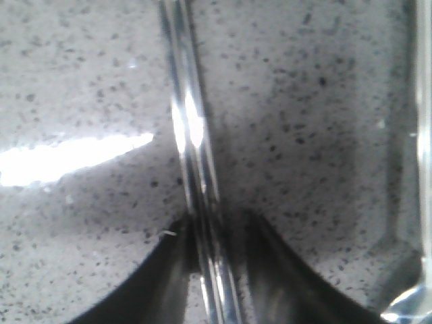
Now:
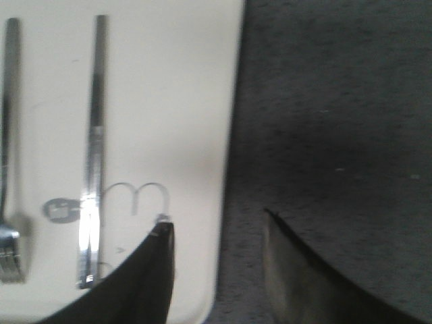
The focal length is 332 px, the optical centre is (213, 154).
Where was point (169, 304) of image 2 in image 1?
on the gripper
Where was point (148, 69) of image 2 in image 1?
out of view
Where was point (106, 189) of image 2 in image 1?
out of view
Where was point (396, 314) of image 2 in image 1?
on the gripper
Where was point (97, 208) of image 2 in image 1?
out of view
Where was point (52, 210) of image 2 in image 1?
out of view
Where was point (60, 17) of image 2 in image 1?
out of view
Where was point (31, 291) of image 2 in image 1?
out of view
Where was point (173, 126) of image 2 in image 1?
out of view
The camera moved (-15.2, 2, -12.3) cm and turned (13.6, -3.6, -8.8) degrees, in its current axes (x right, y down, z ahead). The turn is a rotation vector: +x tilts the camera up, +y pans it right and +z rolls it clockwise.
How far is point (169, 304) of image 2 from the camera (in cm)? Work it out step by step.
Same point in image 1: it moves with the camera, so can't triangulate
Depth by eye: about 10.5 cm
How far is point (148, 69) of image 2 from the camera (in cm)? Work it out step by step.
Same point in image 1: out of view, so can't triangulate
Depth by eye: about 23.5 cm
